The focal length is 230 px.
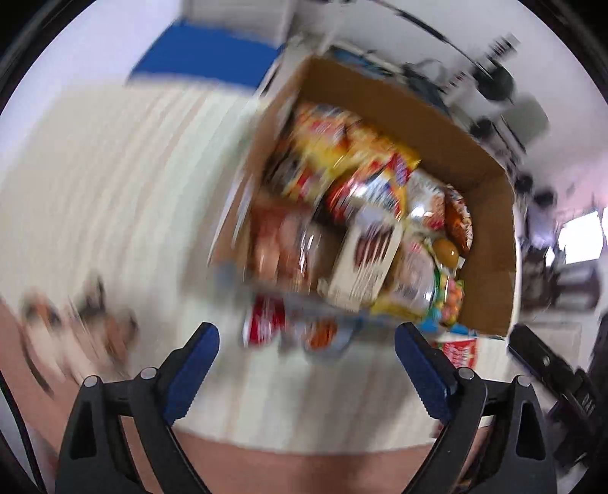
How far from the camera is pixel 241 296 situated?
244mm

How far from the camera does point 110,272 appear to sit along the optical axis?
0.673 ft

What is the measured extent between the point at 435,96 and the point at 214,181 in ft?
5.92

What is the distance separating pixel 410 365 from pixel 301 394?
0.20 metres

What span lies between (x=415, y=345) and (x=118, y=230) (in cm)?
31.5

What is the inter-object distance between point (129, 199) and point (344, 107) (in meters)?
0.30

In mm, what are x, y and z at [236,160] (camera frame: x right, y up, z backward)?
(-90, 117, -261)

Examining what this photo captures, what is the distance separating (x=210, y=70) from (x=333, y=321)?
2.407ft

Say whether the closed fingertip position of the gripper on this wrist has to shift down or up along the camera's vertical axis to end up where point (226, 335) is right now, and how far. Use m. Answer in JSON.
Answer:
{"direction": "down", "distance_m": 0.054}

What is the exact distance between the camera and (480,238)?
0.995 ft

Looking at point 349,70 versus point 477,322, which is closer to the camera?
point 349,70

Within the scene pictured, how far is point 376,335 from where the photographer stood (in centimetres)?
27.0

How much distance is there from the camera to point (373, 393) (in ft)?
0.85

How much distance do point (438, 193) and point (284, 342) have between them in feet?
0.97

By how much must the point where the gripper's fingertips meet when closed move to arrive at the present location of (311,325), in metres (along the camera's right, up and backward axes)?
(0.003, -0.043, -0.121)

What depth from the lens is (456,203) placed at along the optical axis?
29.6 centimetres

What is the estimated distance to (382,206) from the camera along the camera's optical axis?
0.24 m

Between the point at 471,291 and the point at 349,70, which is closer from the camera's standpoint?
the point at 349,70

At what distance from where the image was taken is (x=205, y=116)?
257 millimetres

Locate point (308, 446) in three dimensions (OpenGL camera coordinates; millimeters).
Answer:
(0, -250, -227)

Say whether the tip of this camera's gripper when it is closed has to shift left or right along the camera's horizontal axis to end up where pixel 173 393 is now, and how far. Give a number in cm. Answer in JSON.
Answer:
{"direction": "left", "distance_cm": 4.5}

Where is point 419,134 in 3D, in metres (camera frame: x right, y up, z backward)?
(0.153, 0.167, -0.263)

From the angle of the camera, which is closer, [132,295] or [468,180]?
[132,295]

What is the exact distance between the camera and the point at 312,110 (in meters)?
0.25

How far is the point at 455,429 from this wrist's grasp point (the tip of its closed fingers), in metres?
0.10
